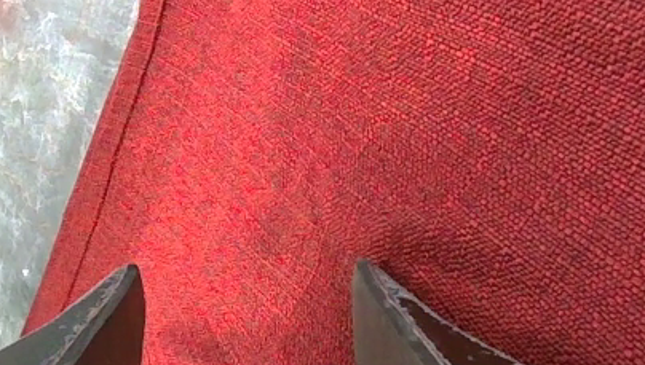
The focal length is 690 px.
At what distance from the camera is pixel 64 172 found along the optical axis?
281 mm

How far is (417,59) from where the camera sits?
0.489ft

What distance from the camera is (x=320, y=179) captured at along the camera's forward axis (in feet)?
0.549

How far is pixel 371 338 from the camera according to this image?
5.14 inches

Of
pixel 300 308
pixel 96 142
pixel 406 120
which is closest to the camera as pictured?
pixel 406 120

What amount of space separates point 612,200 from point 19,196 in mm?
276

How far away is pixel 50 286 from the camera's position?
0.265 metres

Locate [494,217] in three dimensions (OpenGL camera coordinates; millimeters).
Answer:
(32, -7, -135)

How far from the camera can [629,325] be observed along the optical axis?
0.382 ft

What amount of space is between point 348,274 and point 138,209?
93 mm

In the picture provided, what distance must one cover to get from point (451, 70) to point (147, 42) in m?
0.121

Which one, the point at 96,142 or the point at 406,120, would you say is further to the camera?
the point at 96,142

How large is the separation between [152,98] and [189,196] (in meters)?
0.040

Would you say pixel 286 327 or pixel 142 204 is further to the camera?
pixel 142 204

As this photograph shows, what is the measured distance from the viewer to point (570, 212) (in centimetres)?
12.4

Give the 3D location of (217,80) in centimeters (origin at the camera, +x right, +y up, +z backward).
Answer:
(-3.1, 3.0, -19.9)

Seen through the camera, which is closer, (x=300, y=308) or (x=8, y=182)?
(x=300, y=308)

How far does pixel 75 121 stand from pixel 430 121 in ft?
0.593

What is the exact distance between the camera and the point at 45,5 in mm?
309

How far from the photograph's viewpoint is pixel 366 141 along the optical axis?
0.518ft

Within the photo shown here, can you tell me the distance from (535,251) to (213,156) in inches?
3.97

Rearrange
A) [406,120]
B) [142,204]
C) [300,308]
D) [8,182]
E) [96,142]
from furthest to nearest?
[8,182], [96,142], [142,204], [300,308], [406,120]

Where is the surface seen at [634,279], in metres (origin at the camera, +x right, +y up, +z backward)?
(0.050, -0.016, -0.116)
